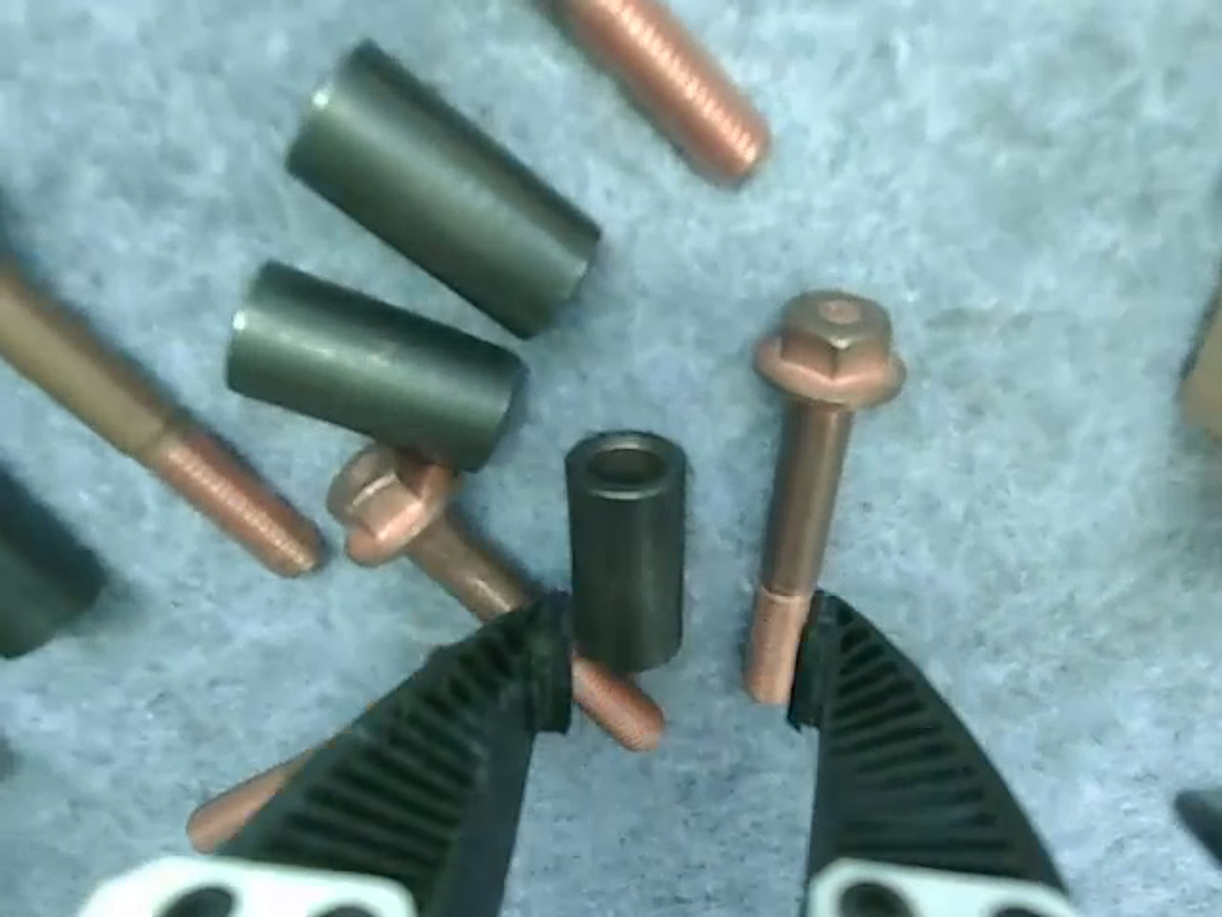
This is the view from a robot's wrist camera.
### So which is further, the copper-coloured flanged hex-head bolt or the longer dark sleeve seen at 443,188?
The farther one is the copper-coloured flanged hex-head bolt.

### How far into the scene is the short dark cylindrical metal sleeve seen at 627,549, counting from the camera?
About 12.3cm from the camera.

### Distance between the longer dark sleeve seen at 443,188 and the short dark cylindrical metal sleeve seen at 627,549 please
Estimated: 5.4cm.

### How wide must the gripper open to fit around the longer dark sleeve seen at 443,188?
Just about 1.7cm.

